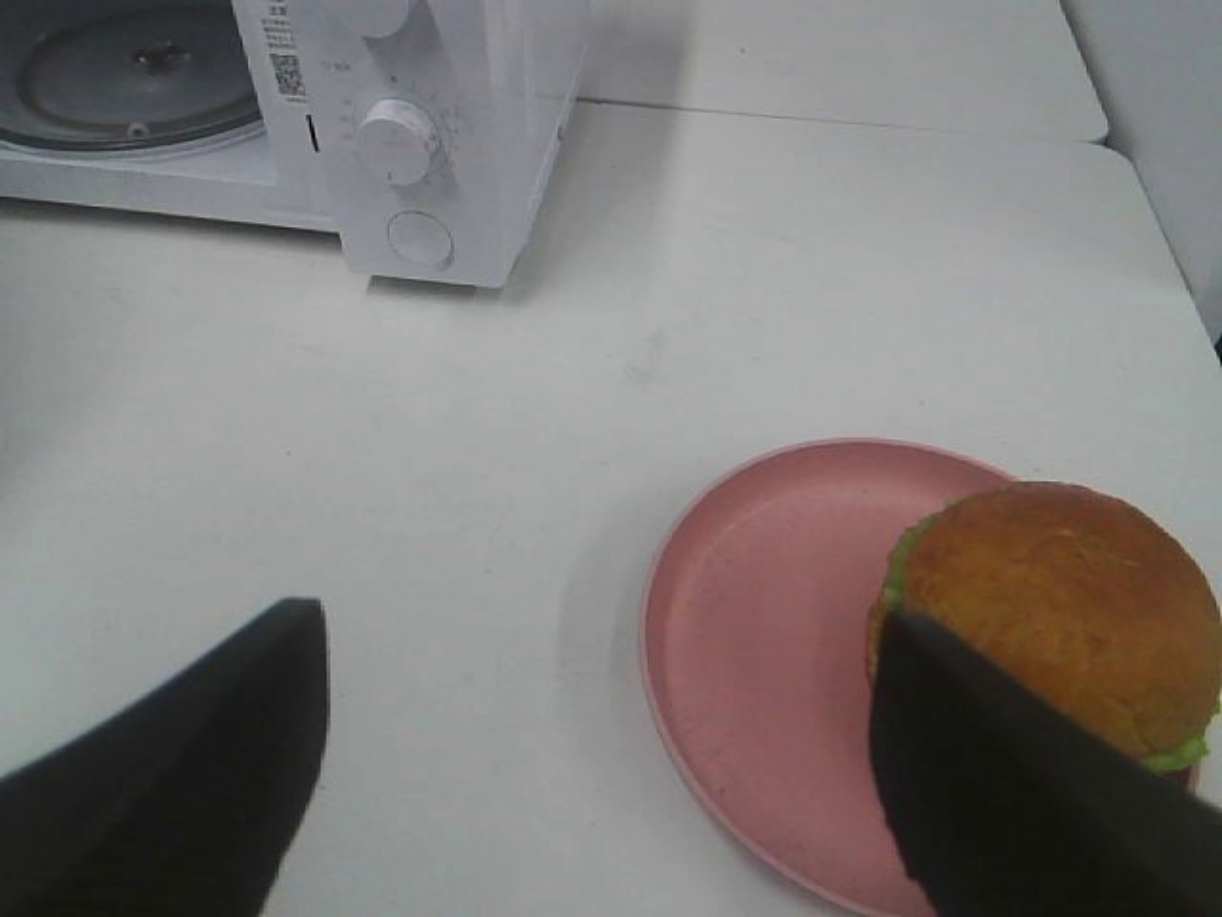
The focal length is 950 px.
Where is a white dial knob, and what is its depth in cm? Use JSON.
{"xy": [396, 134], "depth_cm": 45.2}
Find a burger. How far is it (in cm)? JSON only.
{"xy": [1054, 577], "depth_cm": 30.4}
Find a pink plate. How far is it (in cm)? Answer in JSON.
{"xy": [766, 581], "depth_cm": 40.5}
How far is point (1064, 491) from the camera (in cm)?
32.9
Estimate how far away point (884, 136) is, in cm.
66.1
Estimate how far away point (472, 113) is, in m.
0.456
